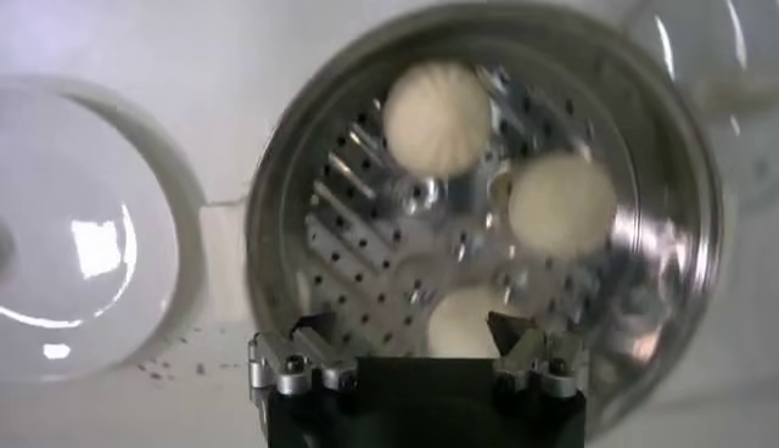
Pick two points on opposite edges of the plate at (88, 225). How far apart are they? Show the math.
True span ≈ 29.8 cm
Edges: (89, 111), (89, 373)
Apparent span = 373 − 111 = 262 px
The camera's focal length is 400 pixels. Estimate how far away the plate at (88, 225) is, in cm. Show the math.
Distance = focal length × true span / apparent span = 400 × 29.8 / 262 = 45.5 cm
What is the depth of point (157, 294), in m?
0.452
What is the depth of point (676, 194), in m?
0.273
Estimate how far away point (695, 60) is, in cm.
44.0
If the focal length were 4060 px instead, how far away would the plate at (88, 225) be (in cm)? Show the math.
Distance = focal length × true span / apparent span = 4060 × 29.8 / 262 = 461.8 cm
